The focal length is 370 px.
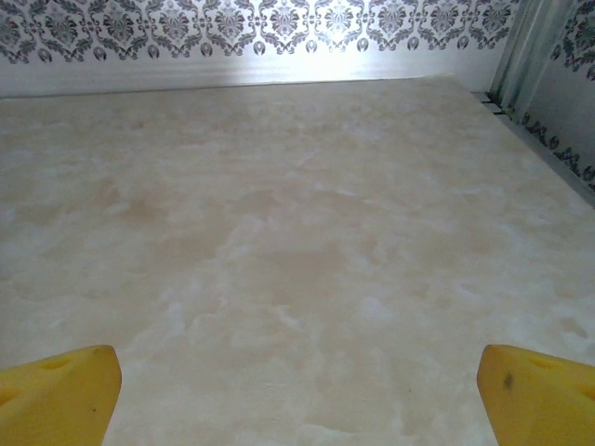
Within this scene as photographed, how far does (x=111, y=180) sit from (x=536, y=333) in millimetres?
319

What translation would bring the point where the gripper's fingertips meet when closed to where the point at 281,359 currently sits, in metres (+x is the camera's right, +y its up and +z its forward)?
(-0.009, -0.033, 0.095)

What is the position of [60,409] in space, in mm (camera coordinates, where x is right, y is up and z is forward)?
(-47, -36, 72)

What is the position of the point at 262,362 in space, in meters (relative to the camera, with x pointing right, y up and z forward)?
(-0.018, -0.070, 0.187)

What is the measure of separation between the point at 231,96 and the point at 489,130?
0.906 feet

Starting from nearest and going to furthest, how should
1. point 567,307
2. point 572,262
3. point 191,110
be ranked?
point 567,307, point 572,262, point 191,110

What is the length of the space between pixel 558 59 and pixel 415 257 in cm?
33.0

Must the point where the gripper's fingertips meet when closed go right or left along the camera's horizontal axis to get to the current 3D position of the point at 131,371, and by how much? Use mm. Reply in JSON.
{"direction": "left", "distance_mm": 85}

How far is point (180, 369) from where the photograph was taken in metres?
0.185

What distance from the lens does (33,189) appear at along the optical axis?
29.4 centimetres

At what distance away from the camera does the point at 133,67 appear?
417 millimetres

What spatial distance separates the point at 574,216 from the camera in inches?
10.48

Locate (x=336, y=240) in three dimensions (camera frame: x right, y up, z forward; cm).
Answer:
(2.6, -0.9, 25.0)

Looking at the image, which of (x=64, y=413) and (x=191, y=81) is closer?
(x=64, y=413)

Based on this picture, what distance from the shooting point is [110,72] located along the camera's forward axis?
0.419 m

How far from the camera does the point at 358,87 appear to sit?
0.433 m

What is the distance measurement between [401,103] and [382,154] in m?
0.109

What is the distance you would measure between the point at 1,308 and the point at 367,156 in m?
0.284

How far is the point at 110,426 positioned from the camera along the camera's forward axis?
16.5cm

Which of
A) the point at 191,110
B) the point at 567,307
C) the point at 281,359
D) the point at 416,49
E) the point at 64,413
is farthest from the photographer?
the point at 416,49

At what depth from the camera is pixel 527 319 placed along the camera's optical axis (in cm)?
20.4

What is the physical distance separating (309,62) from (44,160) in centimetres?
29.5

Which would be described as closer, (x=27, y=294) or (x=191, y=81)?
(x=27, y=294)

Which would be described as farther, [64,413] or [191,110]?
[191,110]

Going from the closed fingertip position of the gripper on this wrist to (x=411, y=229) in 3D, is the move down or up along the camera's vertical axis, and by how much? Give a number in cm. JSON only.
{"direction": "up", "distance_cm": 3.3}

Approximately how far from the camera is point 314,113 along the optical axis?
1.262 ft

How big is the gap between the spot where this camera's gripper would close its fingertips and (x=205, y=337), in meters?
0.118
